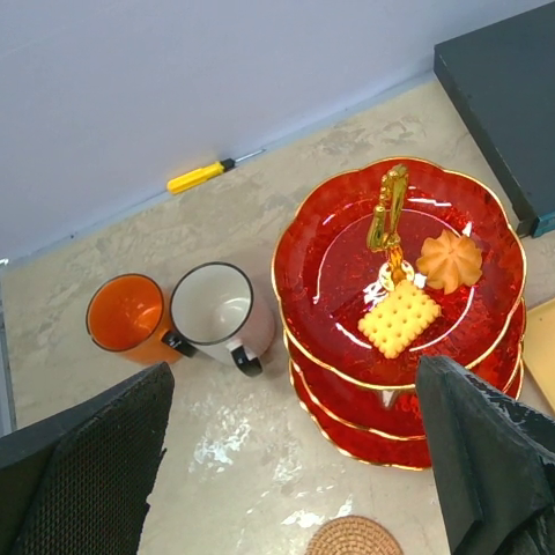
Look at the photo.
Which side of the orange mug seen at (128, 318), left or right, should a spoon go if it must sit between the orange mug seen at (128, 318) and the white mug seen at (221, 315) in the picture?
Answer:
Right
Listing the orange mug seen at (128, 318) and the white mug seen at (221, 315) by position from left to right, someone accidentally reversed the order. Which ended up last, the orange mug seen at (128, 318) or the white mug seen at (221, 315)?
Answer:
The orange mug
